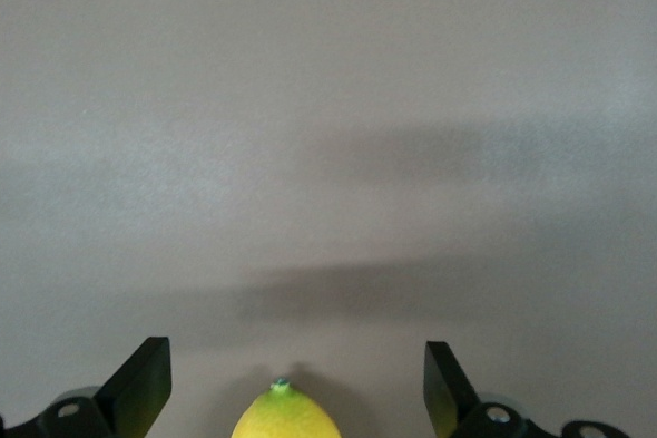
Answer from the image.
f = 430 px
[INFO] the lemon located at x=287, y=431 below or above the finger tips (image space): below
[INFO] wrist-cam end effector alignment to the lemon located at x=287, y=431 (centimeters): left by 0.8, down by 5.4
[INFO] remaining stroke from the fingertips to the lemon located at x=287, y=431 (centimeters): 3.9
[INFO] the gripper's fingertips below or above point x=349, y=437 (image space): above
